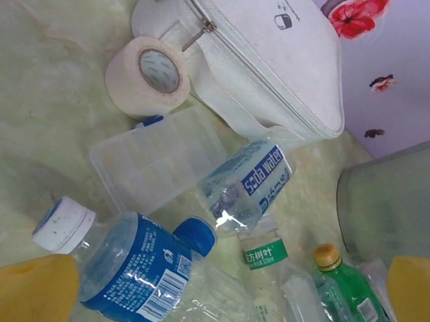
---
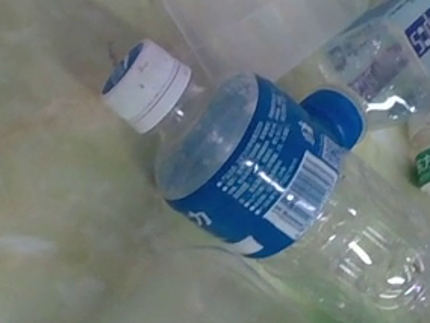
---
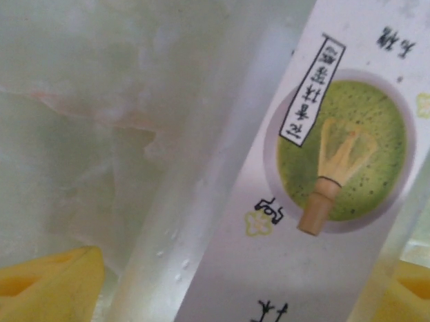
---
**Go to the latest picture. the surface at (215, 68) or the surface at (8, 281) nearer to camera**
The surface at (8, 281)

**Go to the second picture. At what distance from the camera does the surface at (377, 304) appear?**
9.9 inches

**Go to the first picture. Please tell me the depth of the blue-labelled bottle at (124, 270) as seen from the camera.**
6.9 inches

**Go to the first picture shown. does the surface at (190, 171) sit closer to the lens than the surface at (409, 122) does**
Yes

